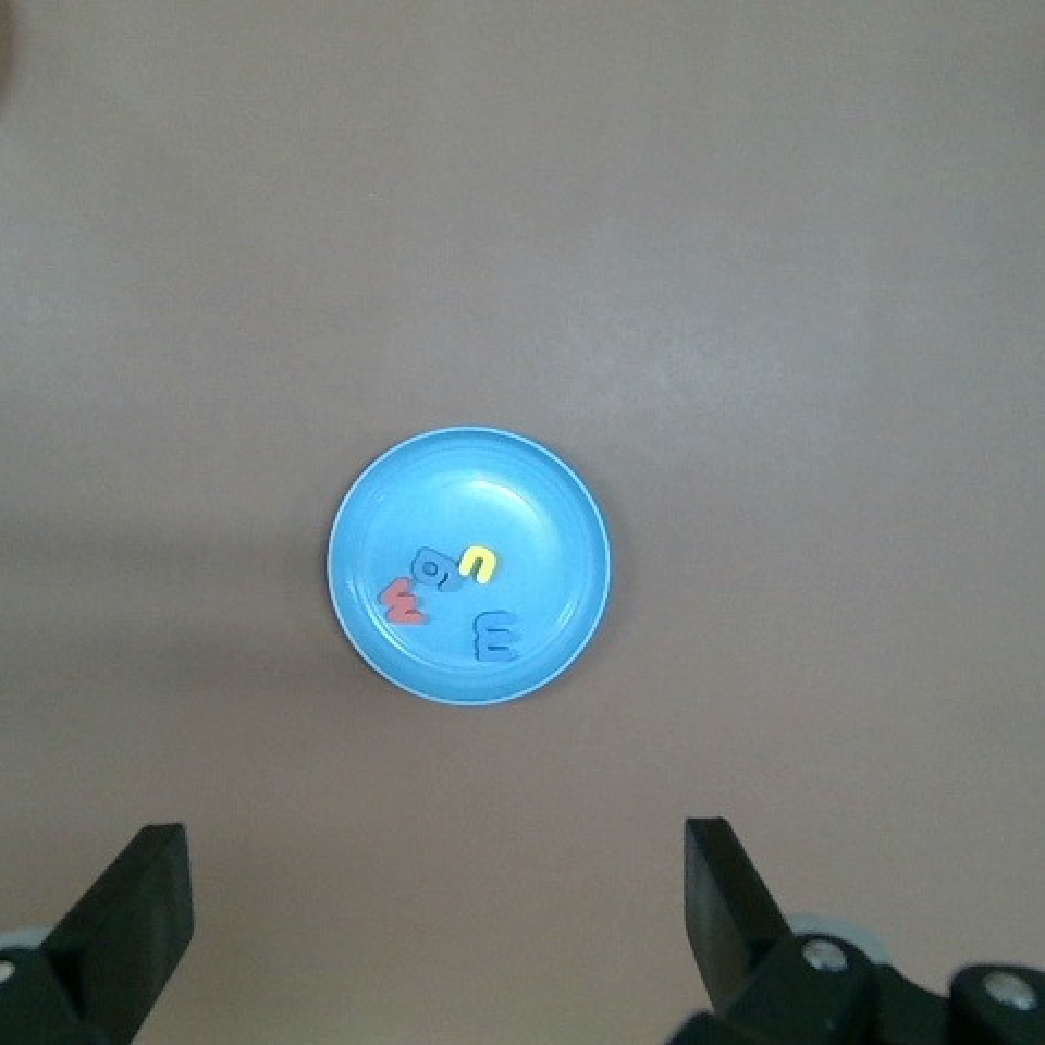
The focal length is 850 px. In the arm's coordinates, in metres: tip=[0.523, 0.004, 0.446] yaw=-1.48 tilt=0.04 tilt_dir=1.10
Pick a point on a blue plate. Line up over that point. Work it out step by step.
Blue plate: pixel (471, 567)
Spot straight below the gripper: (492, 549)
Error right in the picture: about -0.015 m
Error up in the picture: about -0.013 m
Picture right, in the arm's axes = (cos(yaw), sin(yaw)) = (cos(-1.48), sin(-1.48)) = (0.091, -0.996)
Picture up, in the arm's axes = (-sin(yaw), cos(yaw)) = (0.996, 0.091)
Move = error right * picture right + error up * picture up = -0.015 * (0.091, -0.996) + (-0.013) * (0.996, 0.091) = (-0.014, 0.014) m
Target = tip + move = (0.523, 0.004) + (-0.014, 0.014) = (0.509, 0.018) m
Length of the move = sqrt((-0.014)^2 + 0.014^2) = 0.01980 m
Lined up to begin with (within 0.02 m)? 0.01980 < 0.02, so yes
